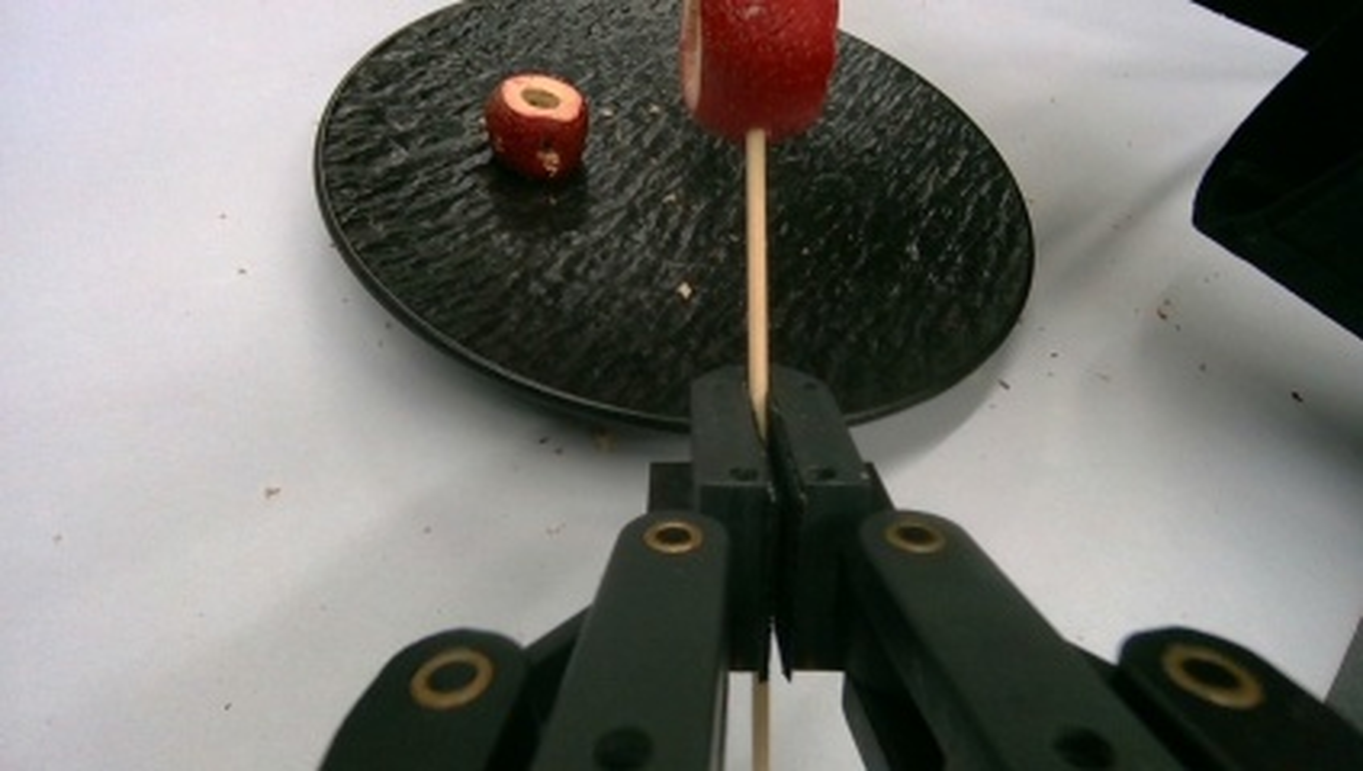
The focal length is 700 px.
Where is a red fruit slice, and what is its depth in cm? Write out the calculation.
Position in the image: (538, 104)
Endpoints: (536, 75), (536, 178)
Size in the image = 178 − 75 = 103 px
Actual size ≈ 3.1 cm
Distance = focal length × actual size ÷ size in the image = 700 × 3.1 ÷ 103 = 21.1 cm
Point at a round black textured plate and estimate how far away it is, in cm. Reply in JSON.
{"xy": [570, 281], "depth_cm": 18.3}
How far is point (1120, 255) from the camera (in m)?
0.246
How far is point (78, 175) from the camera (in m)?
0.195
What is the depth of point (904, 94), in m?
0.251
